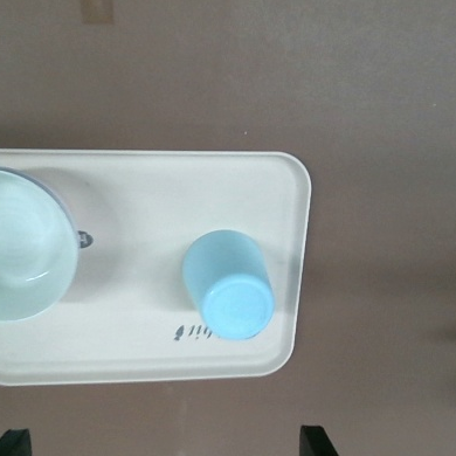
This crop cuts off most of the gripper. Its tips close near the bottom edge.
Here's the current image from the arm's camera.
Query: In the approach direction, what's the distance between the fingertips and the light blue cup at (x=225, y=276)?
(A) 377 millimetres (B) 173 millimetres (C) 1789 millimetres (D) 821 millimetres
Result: (B) 173 millimetres
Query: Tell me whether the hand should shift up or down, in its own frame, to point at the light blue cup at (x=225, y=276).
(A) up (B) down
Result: (A) up
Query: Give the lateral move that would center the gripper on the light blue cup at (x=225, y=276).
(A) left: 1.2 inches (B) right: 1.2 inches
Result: (B) right: 1.2 inches
